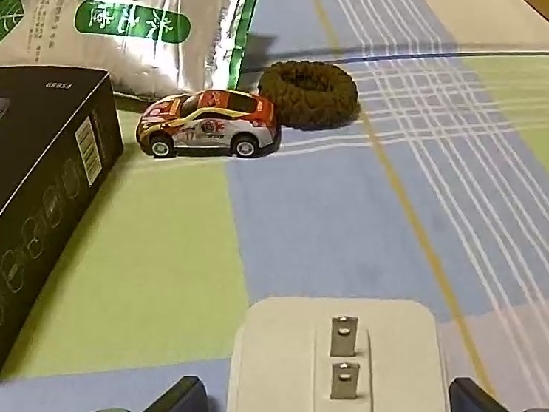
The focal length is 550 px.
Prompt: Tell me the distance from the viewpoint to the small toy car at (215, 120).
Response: Roughly 22.9 centimeters.

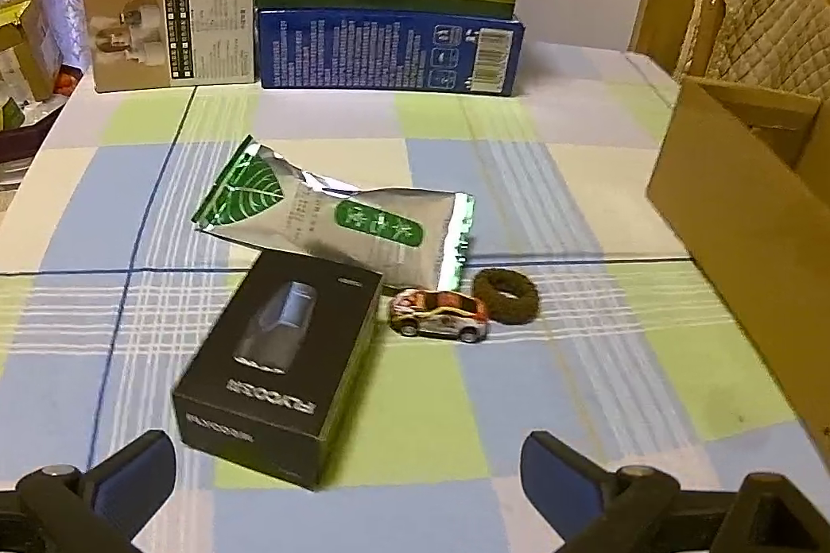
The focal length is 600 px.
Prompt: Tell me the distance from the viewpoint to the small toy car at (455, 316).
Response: Roughly 36.8 centimeters.

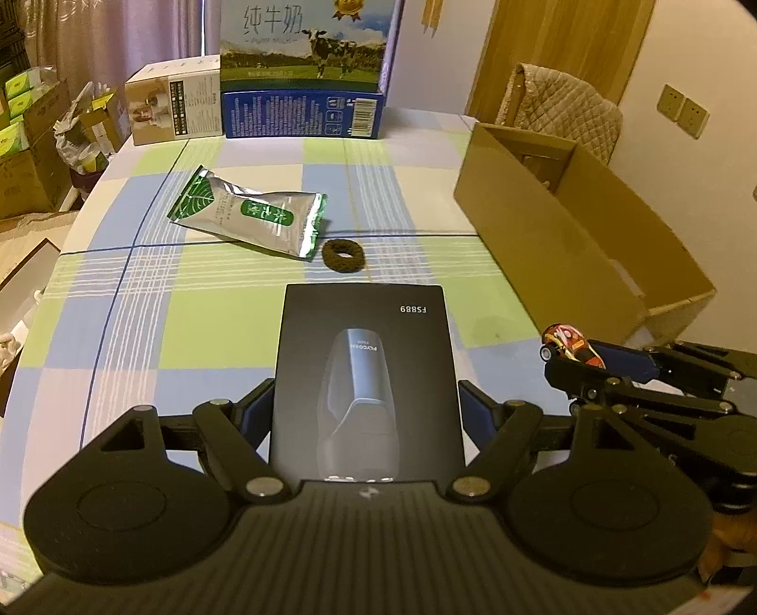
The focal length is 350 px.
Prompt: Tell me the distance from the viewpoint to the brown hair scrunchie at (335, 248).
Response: Roughly 39.5 centimeters.

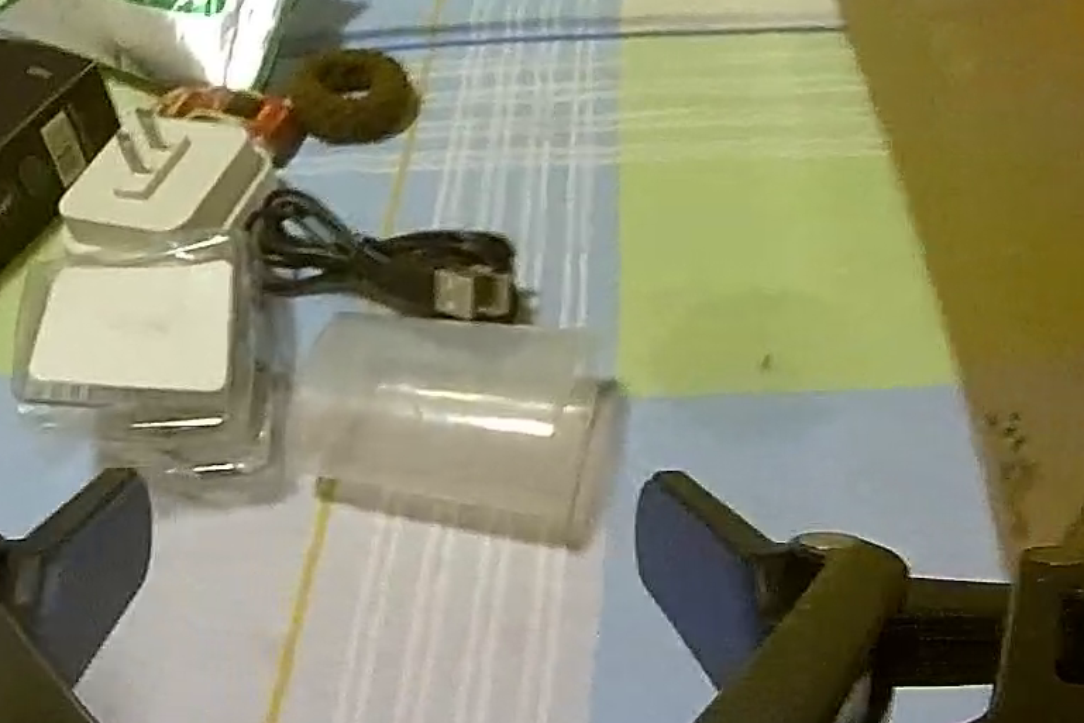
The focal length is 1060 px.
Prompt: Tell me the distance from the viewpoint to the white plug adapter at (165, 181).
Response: Roughly 34.5 centimeters.

